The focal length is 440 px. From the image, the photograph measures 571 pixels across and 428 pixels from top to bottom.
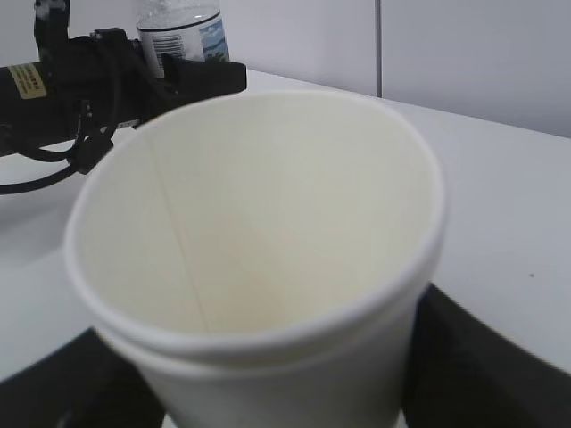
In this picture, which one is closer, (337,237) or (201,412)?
(201,412)

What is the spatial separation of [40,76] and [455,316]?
0.310 meters

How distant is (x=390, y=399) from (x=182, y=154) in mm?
73

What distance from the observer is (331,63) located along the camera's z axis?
514mm

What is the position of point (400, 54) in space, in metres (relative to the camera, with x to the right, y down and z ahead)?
(0.114, -0.145, 0.447)

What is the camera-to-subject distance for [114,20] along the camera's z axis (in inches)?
27.65

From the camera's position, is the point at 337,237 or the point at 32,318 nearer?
the point at 337,237

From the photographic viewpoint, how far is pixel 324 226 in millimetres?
126

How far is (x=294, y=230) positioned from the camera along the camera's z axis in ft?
0.430

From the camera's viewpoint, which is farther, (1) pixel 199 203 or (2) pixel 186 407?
(1) pixel 199 203

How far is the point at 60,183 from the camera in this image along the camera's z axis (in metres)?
0.450

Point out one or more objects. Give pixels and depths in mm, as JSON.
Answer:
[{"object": "cup", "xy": [260, 223], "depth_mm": 130}, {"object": "bottle", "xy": [183, 27], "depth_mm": 325}]

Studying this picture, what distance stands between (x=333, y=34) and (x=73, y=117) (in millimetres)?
300

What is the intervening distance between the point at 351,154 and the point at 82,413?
3.03 inches

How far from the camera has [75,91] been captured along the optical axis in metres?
0.302

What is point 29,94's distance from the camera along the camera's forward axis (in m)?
0.296

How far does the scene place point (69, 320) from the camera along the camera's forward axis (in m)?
0.293

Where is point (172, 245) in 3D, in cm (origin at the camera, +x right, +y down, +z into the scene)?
(-2.9, 1.2, 11.0)
